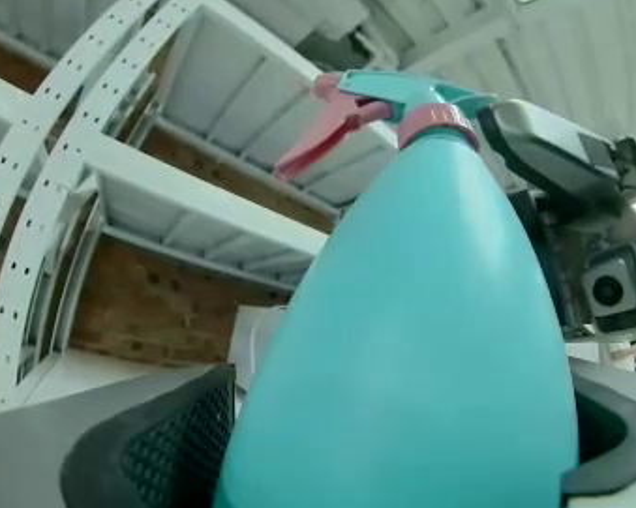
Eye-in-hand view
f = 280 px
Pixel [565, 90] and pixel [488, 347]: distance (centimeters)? The Euclidean distance from pixel [565, 90] to pixel [488, 347] measures 231.3 centimeters.
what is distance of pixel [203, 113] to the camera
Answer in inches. Pixel [203, 113] is at a depth of 37.2 inches.
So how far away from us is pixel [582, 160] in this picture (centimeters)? From the lens, pixel [582, 160] is about 8.1 centimeters away.
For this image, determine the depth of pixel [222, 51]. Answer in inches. Looking through the camera, pixel [222, 51] is about 26.0 inches away.
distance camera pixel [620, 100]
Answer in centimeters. Looking through the camera, pixel [620, 100] is about 111.7 centimeters away.
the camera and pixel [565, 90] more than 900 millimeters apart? yes
